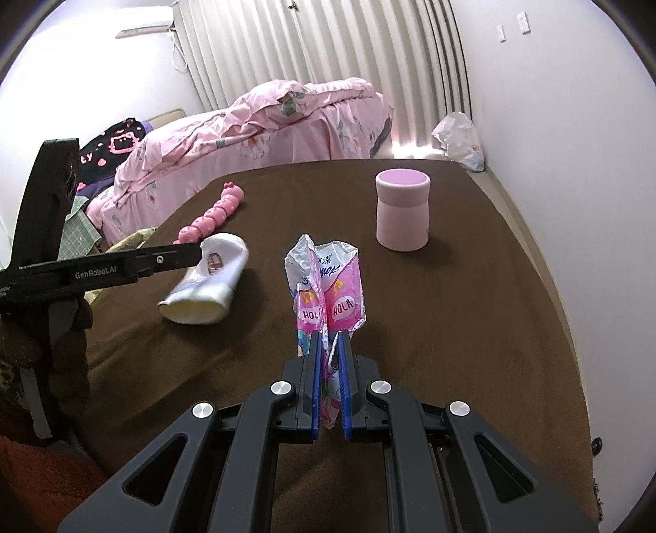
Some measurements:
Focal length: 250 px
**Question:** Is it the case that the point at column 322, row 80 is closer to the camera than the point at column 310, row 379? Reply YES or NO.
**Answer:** NO.

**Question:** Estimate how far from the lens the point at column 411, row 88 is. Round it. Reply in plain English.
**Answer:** Approximately 166 centimetres.

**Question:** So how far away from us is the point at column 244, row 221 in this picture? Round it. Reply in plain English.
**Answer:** Roughly 33 centimetres from the viewpoint.

